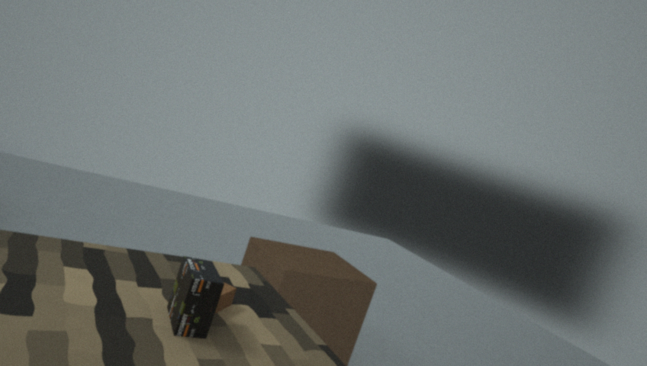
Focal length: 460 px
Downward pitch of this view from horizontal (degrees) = 5
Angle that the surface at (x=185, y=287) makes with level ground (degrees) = 89
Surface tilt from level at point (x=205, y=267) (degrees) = 0
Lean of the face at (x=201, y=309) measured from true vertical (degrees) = 0
